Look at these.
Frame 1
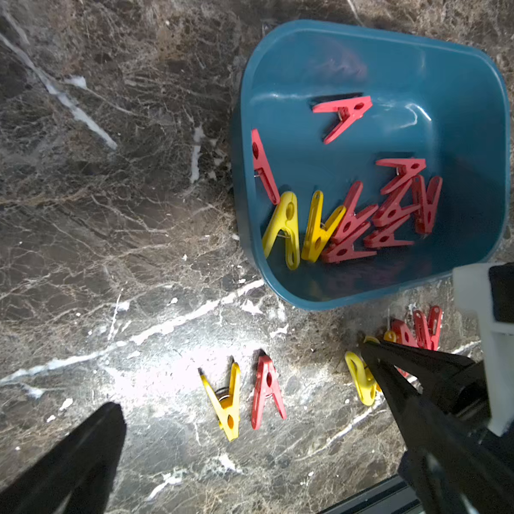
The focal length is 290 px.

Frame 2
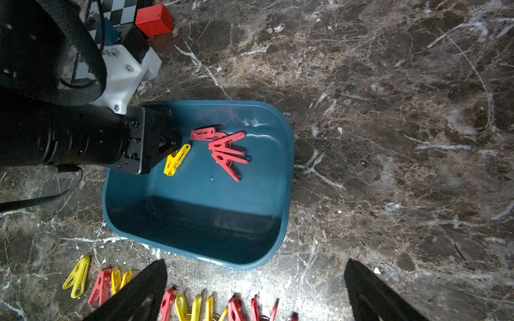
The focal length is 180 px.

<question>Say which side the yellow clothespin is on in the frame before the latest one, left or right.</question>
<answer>right</answer>
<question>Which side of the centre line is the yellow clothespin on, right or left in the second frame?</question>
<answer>left</answer>
